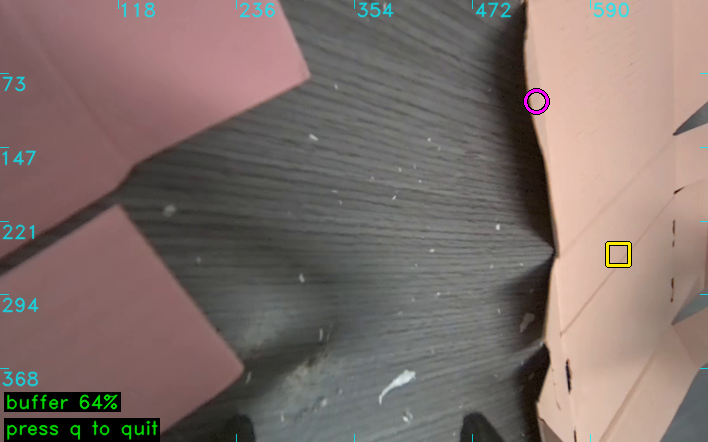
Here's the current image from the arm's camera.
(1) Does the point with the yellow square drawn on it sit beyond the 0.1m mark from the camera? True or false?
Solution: true
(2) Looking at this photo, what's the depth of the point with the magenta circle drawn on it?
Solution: 0.148m
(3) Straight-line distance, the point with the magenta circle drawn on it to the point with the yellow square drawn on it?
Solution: 0.118m
